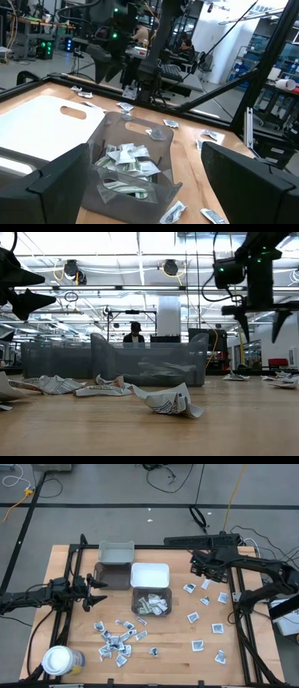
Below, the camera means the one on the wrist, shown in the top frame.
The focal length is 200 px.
Query: The bins at 146,152: offset from the fingertips, in the hand frame? Use millimetres.
Result: Right 28 mm, down 146 mm and forward 240 mm.
